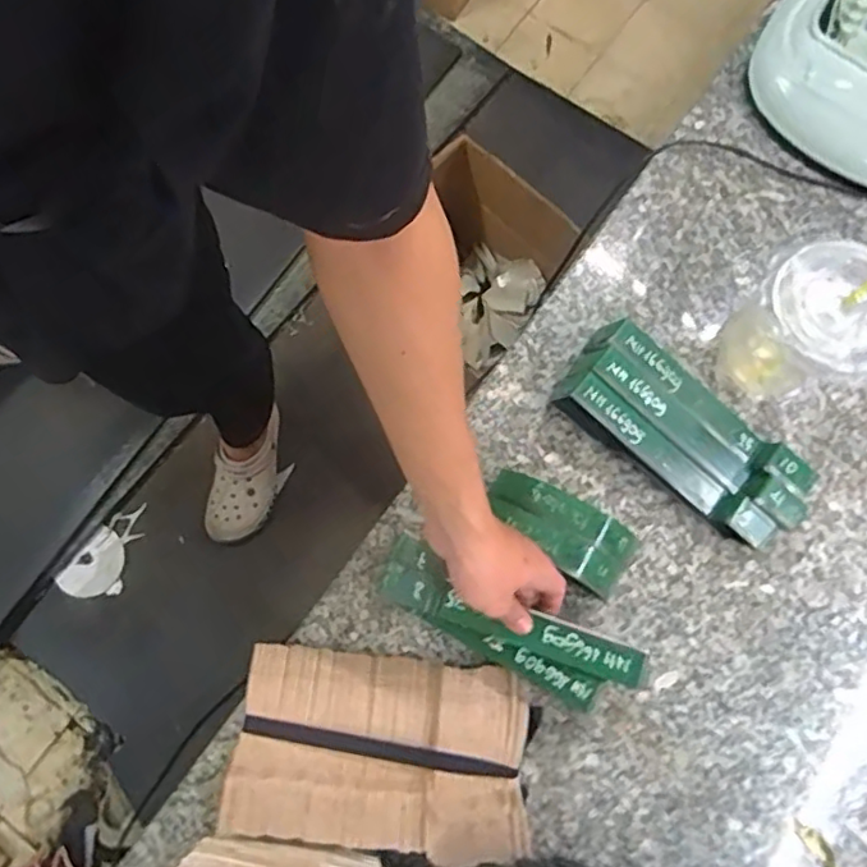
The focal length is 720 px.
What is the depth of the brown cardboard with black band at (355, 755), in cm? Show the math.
Edges: (225, 776), (526, 813)
Actual size ~ 25.6 cm
Size in pixels = sqrt((526 - 225)**2 + (813 - 776)**2) = 303 px
Depth = focal length * actual size / size in pixels = 720 * 25.6 / 303 = 60.8 cm
